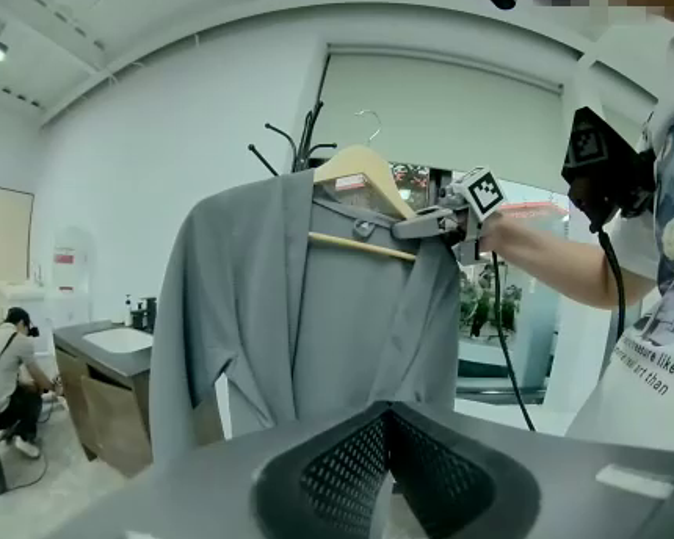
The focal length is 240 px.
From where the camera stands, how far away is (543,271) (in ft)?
1.047

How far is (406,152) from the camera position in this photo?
112.3 cm

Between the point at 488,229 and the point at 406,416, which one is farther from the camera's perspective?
the point at 488,229

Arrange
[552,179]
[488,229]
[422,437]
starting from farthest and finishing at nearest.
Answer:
1. [552,179]
2. [488,229]
3. [422,437]

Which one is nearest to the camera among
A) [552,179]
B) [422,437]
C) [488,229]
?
[422,437]

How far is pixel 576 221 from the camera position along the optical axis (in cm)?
89.9

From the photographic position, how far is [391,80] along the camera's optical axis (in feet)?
3.844

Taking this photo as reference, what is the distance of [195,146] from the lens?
4.077 ft

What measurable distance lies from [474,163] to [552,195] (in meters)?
0.538

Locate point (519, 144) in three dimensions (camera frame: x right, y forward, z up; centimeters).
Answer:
(96.4, 99.2, 72.7)

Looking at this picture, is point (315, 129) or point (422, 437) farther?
point (315, 129)

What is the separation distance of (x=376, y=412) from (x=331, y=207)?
1.039 ft

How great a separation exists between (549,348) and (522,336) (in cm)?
24.1

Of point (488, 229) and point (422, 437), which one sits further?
point (488, 229)

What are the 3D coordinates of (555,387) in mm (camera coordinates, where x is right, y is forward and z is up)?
(1190, 864, -658)

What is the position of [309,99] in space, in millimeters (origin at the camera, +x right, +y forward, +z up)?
(-185, 1198, 938)

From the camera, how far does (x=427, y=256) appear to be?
366 millimetres

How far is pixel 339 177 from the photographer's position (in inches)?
14.04

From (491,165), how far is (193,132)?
1675mm

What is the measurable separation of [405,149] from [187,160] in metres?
1.202

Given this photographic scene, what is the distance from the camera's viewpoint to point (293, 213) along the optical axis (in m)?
0.350

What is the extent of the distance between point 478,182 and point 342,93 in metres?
1.303

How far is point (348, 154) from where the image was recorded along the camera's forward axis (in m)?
0.357
